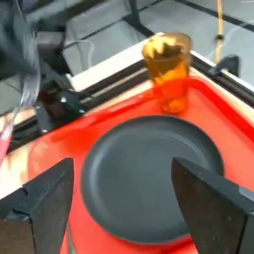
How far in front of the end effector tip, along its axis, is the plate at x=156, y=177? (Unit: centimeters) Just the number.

26.5

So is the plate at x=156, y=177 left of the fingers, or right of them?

right

